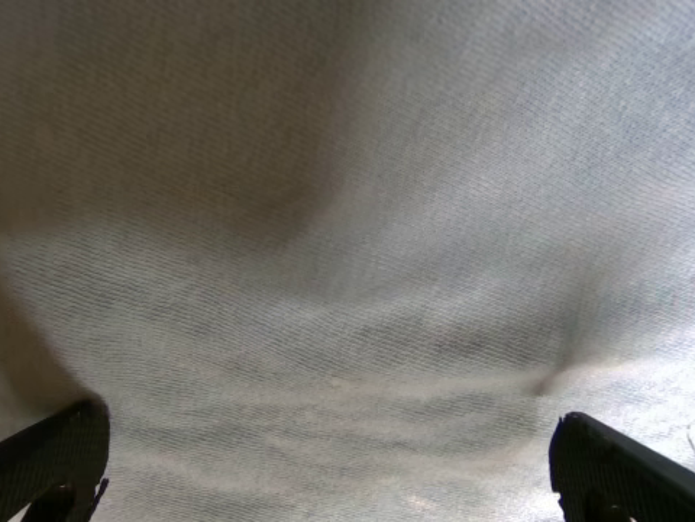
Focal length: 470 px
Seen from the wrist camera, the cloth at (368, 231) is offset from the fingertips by 0.007 m to the right.
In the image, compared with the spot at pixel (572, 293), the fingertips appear lower.
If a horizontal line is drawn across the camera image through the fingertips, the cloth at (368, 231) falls above it.
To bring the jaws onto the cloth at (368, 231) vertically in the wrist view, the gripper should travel 0.041 m up.
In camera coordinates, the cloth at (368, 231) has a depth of 0.082 m.
